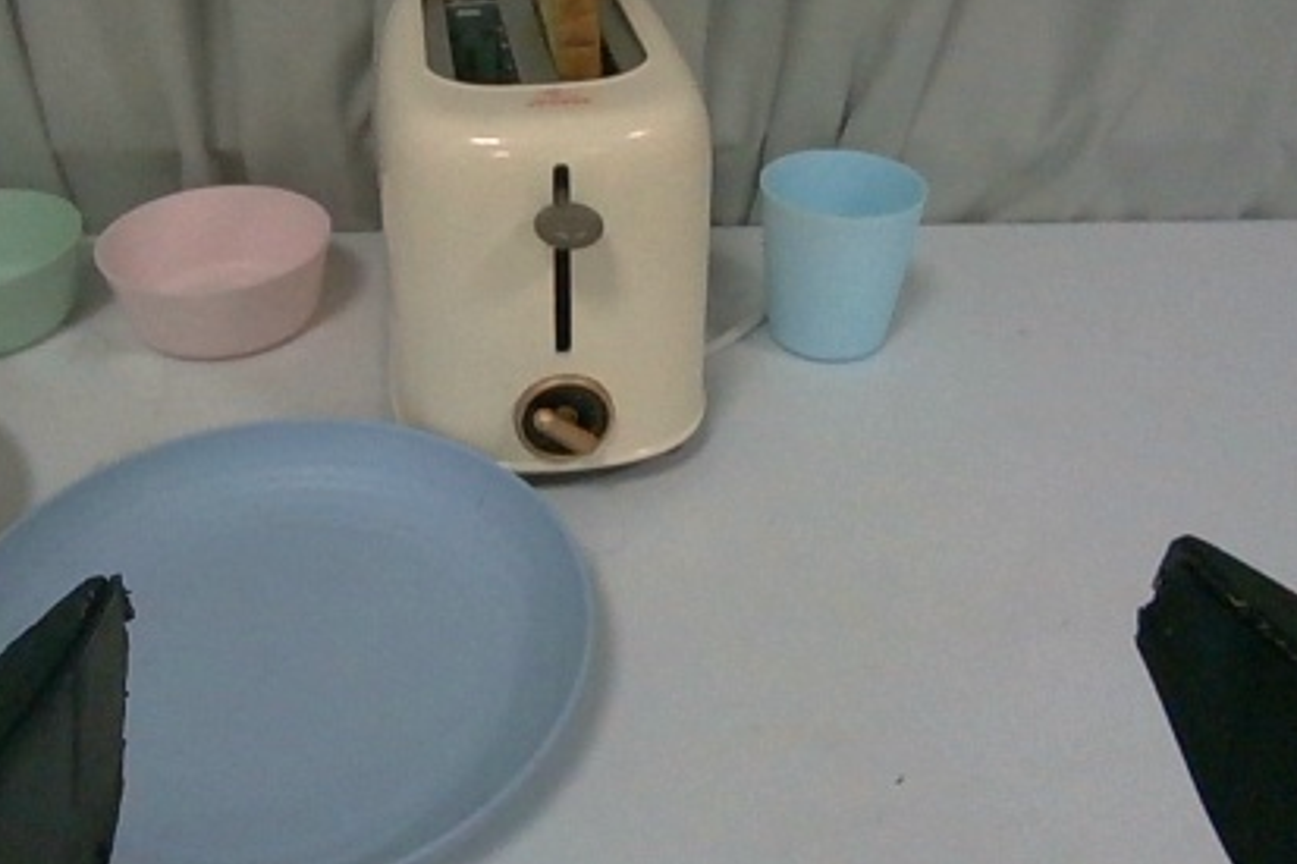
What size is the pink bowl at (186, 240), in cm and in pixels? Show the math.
True size ≈ 11.2 cm
Opposite edges: (102, 271), (321, 271)
Size in pixels = 321 − 102 = 219 px
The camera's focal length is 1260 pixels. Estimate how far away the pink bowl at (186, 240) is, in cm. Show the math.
Depth = focal length × true size ÷ size in pixels = 1260 × 11.2 ÷ 219 = 64.4 cm
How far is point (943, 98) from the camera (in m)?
0.664
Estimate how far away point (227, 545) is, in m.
0.488
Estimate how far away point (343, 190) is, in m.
0.704
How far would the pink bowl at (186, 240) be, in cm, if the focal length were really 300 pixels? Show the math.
Depth = focal length × true size ÷ size in pixels = 300 × 11.2 ÷ 219 = 15.3 cm
